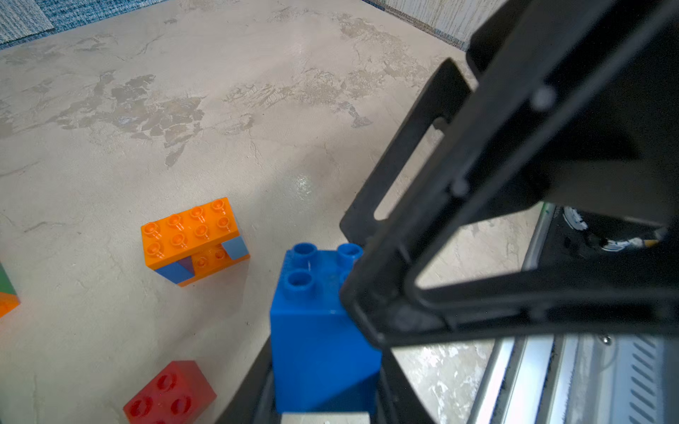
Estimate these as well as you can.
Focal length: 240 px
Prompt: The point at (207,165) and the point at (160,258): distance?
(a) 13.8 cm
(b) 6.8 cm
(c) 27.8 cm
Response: a

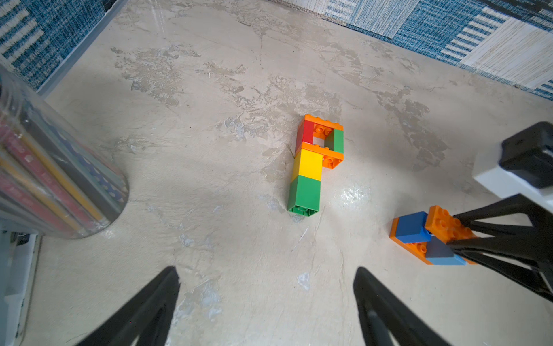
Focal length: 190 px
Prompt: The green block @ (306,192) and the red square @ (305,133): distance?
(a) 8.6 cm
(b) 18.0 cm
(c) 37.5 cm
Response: a

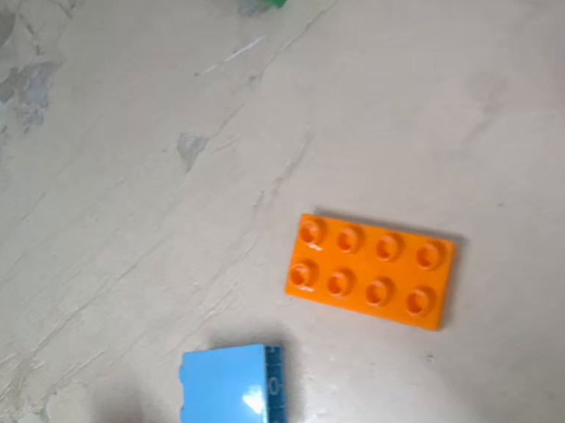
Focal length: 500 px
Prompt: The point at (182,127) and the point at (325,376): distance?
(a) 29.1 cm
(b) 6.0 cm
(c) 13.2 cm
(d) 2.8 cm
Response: c

